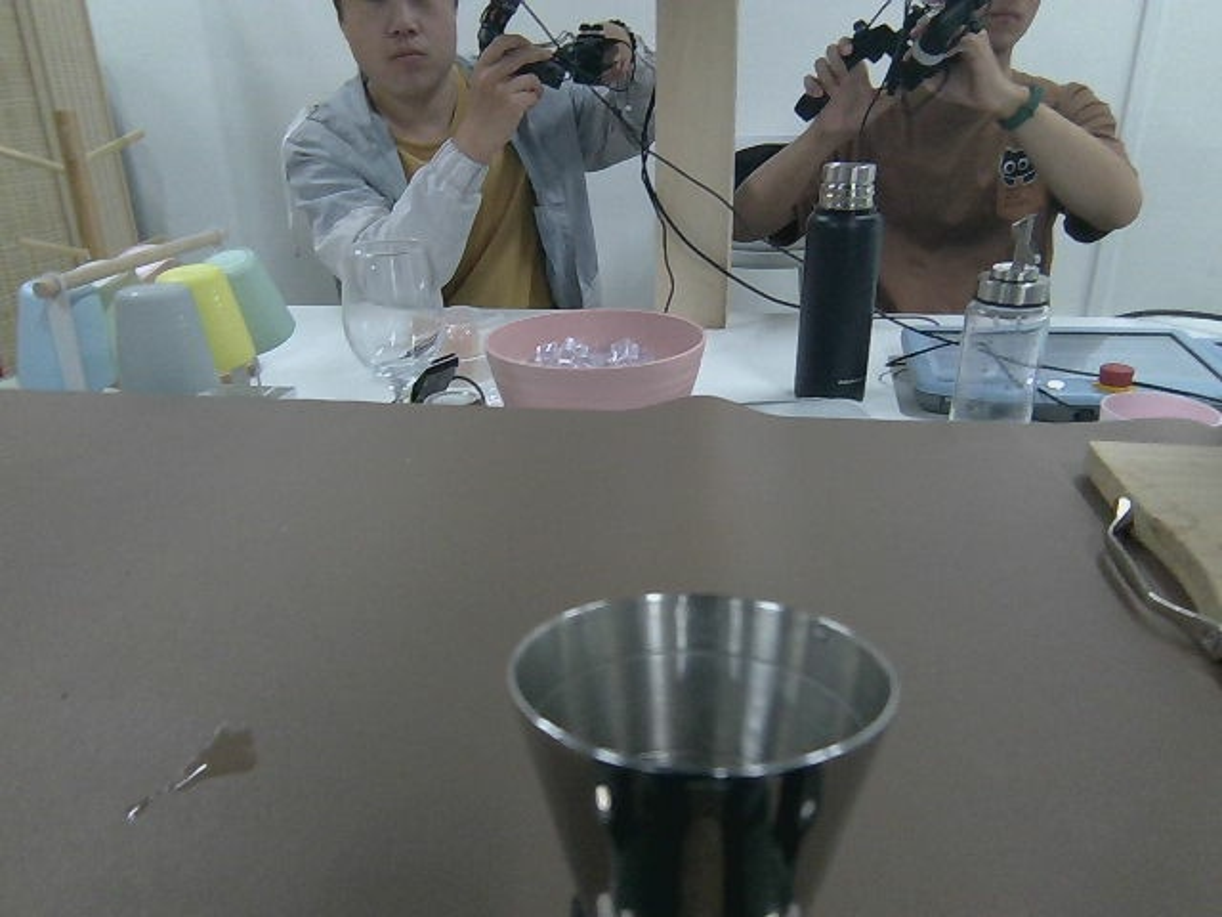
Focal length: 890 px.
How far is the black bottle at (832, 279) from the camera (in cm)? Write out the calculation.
Real size: about 6.6 cm
Opposite edges: (804, 277), (874, 283)
Size in pixels = sqrt((874 - 804)^2 + (283 - 277)^2) = 70 px
Distance = focal length * real size / size in pixels = 890 * 6.6 / 70 = 83.9 cm
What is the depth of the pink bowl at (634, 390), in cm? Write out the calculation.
Real size: about 17.5 cm
Opposite edges: (487, 359), (699, 359)
Size in pixels = 699 - 487 = 212 px
Distance = focal length * real size / size in pixels = 890 * 17.5 / 212 = 73.5 cm
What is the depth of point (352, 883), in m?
0.248
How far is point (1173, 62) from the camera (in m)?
2.091
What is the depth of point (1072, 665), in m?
0.329
